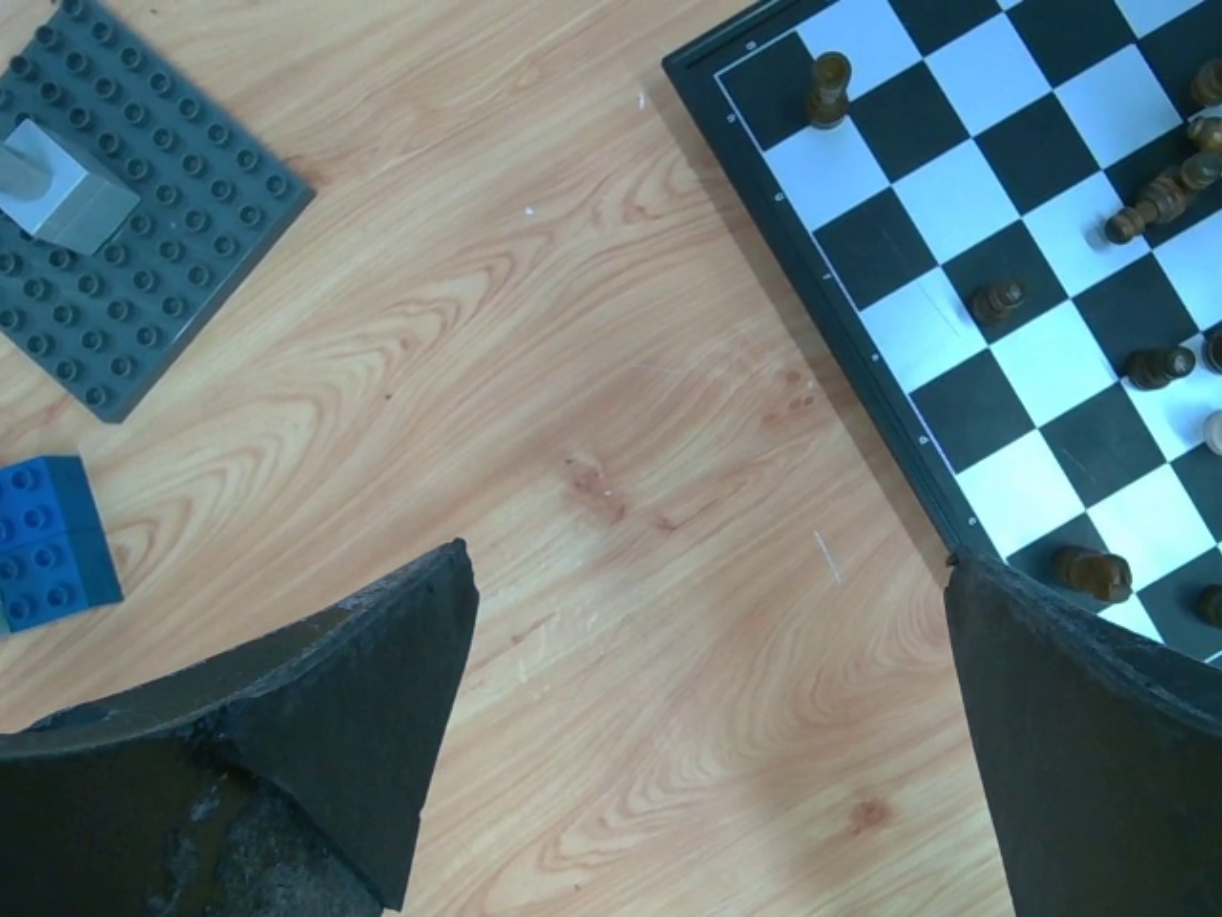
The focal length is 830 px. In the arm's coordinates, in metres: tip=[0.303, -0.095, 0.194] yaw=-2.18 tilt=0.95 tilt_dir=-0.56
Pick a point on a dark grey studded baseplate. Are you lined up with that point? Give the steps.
Dark grey studded baseplate: pixel (104, 314)
Spot straight below the gripper: (743, 535)
Offset right in the picture ≈ -0.260 m
Offset up in the picture ≈ 0.087 m
Picture right, in the arm's axes = (cos(yaw), sin(yaw)) = (cos(-2.18), sin(-2.18)) = (-0.572, -0.820)
Picture up, in the arm's axes = (-sin(yaw), cos(yaw)) = (0.820, -0.572)
Move = offset right · picture right + offset up · picture up = -0.260 · (-0.572, -0.820) + 0.087 · (0.820, -0.572) = (0.220, 0.163) m
Target = tip + move = (0.303, -0.095) + (0.220, 0.163) = (0.523, 0.068) m
Distance to move = √(0.220² + 0.163²) = 0.274 m
Lined up (within 0.02 m)? 0.274 ≥ 0.02, so no
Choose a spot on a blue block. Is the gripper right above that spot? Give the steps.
Blue block: pixel (31, 497)
Spot straight below the gripper: (743, 535)
Offset right in the picture ≈ -0.280 m
Offset up in the picture ≈ 0.012 m
Picture right, in the arm's axes = (cos(yaw), sin(yaw)) = (cos(-2.18), sin(-2.18)) = (-0.572, -0.820)
Picture up, in the arm's axes = (-sin(yaw), cos(yaw)) = (0.820, -0.572)
Move = offset right · picture right + offset up · picture up = -0.280 · (-0.572, -0.820) + 0.012 · (0.820, -0.572) = (0.170, 0.223) m
Target = tip + move = (0.303, -0.095) + (0.170, 0.223) = (0.473, 0.128) m
Distance to move = √(0.170² + 0.223²) = 0.280 m
Lined up (within 0.02 m)? 0.280 ≥ 0.02, so no
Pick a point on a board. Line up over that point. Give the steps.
Board: pixel (1020, 106)
Spot straight below the gripper: (743, 535)
Offset right in the picture ≈ 0.104 m
Offset up in the picture ≈ 0.163 m
Picture right, in the arm's axes = (cos(yaw), sin(yaw)) = (cos(-2.18), sin(-2.18)) = (-0.572, -0.820)
Picture up, in the arm's axes = (-sin(yaw), cos(yaw)) = (0.820, -0.572)
Move = offset right · picture right + offset up · picture up = 0.104 · (-0.572, -0.820) + 0.163 · (0.820, -0.572) = (0.074, -0.179) m
Target = tip + move = (0.303, -0.095) + (0.074, -0.179) = (0.377, -0.274) m
Distance to move = √(0.074² + (-0.179)²) = 0.194 m
Already lined up (within 0.02 m)? 0.194 ≥ 0.02, so no
